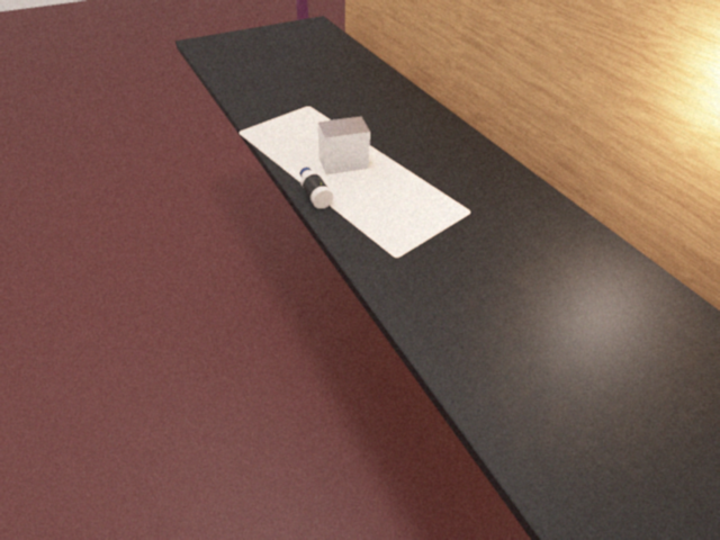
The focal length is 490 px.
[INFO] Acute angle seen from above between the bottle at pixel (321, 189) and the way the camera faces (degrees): 27
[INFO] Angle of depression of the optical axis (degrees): 46
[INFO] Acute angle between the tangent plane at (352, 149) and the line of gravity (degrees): 0
